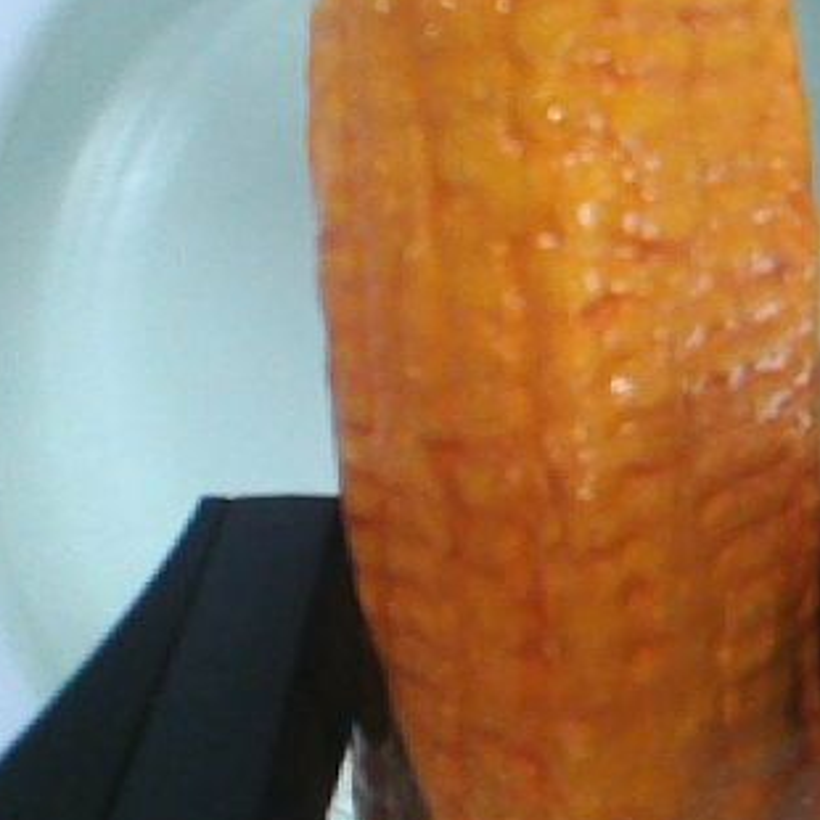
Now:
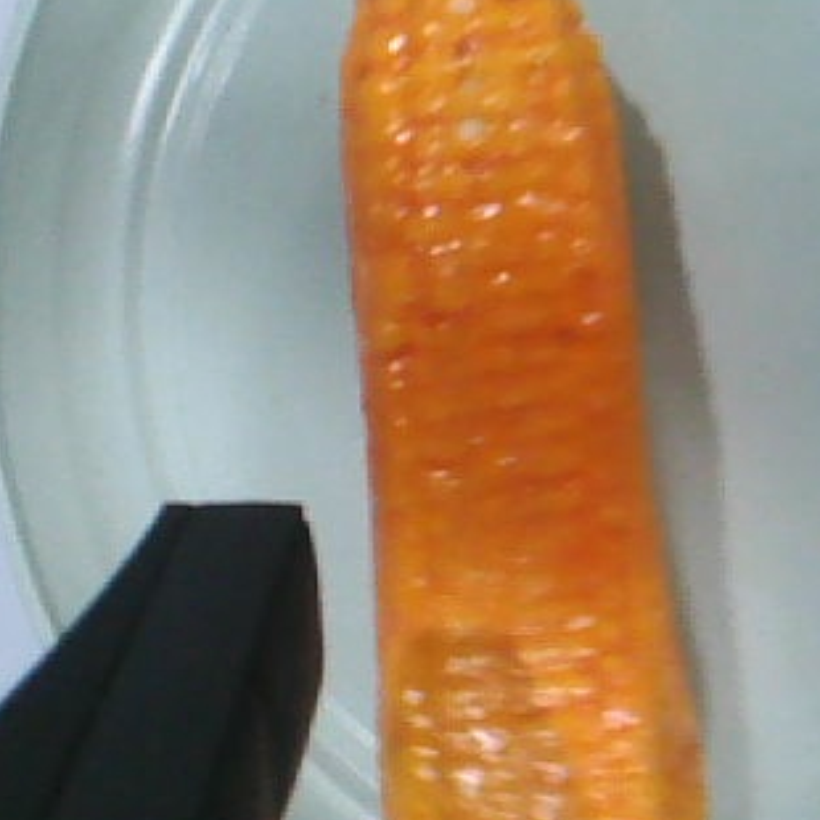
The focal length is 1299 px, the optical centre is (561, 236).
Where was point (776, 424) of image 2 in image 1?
hidden
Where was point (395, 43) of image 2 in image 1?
moved
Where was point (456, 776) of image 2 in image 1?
hidden
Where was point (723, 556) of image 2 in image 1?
hidden
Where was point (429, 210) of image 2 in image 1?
moved
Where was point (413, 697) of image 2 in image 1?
hidden
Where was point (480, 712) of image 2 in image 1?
hidden
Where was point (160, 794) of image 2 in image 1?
on the gripper
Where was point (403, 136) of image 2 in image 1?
moved
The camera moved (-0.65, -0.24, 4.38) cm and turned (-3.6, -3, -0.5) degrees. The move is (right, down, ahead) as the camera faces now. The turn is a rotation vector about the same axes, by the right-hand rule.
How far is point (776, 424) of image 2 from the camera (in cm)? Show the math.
Match in image 1: hidden, so can't triangulate
Estimated depth ≈ 18.0 cm
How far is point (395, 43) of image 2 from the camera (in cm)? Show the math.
Match in image 1: it moved, so can't triangulate
Estimated depth ≈ 16.0 cm
